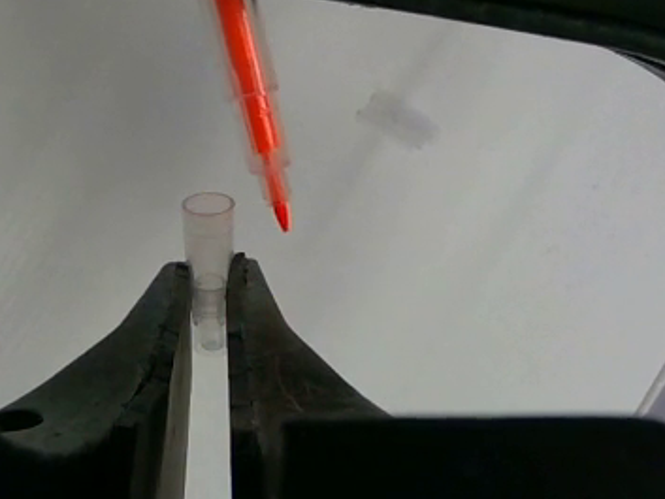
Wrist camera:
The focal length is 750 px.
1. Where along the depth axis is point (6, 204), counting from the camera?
Approximately 10.1 in.
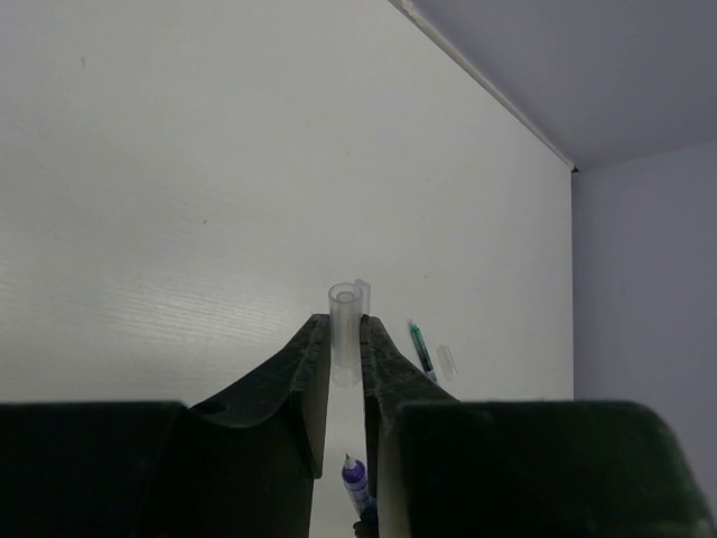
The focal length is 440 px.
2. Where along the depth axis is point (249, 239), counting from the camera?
Approximately 14.0 in.
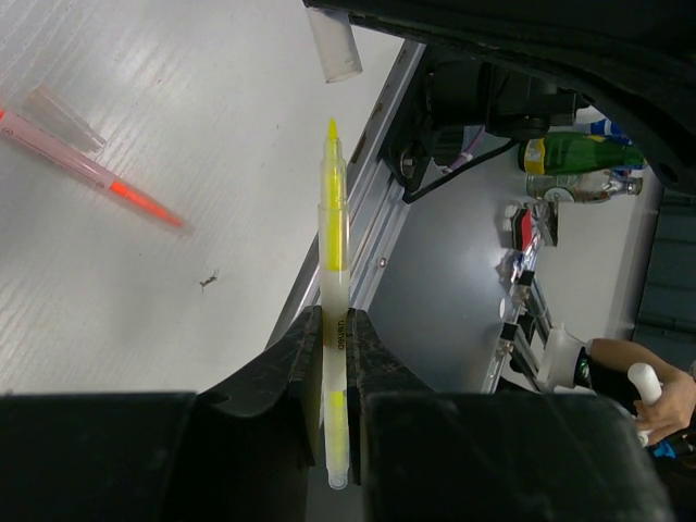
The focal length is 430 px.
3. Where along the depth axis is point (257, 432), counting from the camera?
Approximately 1.8 in.
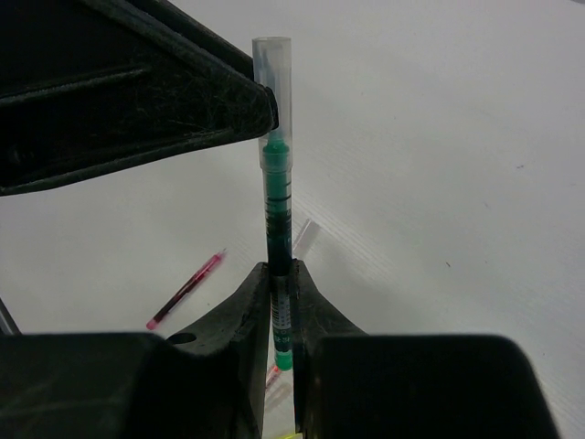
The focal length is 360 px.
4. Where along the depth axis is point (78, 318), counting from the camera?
Approximately 16.8 in.
